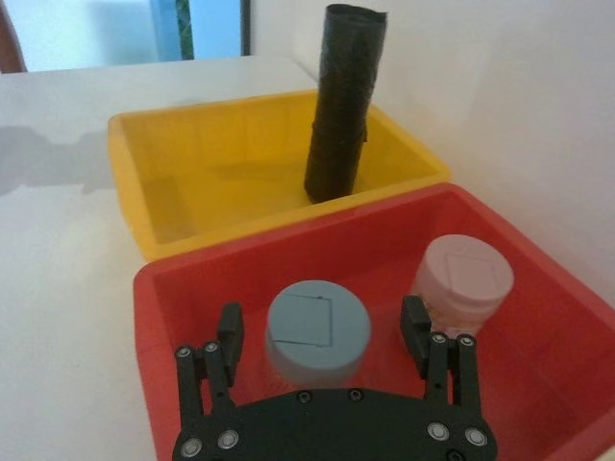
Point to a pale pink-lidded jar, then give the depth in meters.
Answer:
[460, 279], 0.203 meters

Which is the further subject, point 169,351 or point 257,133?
point 257,133

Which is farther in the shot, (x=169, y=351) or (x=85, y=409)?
(x=85, y=409)

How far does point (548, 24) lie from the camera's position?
26.2cm

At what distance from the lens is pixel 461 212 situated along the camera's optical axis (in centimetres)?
28.6

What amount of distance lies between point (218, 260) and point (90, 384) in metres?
0.112

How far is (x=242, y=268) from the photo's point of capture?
234 mm

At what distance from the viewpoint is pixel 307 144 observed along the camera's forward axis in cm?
41.7

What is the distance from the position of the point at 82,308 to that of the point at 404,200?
0.242 metres

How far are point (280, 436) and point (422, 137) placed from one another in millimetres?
360

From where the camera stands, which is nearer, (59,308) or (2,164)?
(59,308)

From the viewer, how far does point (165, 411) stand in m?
0.158

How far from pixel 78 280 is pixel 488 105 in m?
0.358

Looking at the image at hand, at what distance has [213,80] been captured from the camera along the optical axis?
54.0 centimetres

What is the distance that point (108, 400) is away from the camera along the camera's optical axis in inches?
8.81

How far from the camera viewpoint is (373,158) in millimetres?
372

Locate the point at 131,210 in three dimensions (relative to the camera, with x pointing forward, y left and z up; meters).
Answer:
(0.245, 0.116, 0.013)

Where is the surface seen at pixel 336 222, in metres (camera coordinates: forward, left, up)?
(0.252, -0.018, 0.005)

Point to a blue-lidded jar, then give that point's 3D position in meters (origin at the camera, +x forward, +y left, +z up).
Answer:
(317, 327), at (0.177, -0.004, -0.045)
